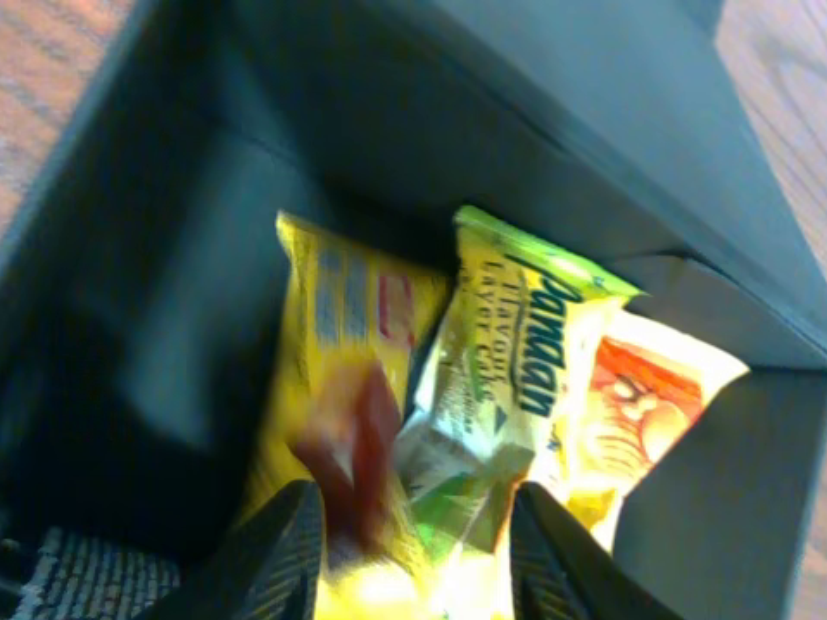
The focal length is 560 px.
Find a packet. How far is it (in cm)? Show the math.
Pixel: (536, 303)
Opposite edges: (417, 525), (551, 245)
Apparent size = √((551 - 417)² + (525 - 245)²) = 310 px
True size ≈ 7.9 cm
Depth = focal length × true size / apparent size = 560 × 7.9 / 310 = 14.3 cm
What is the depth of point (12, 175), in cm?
13.4
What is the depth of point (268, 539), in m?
0.071
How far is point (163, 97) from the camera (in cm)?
14.5
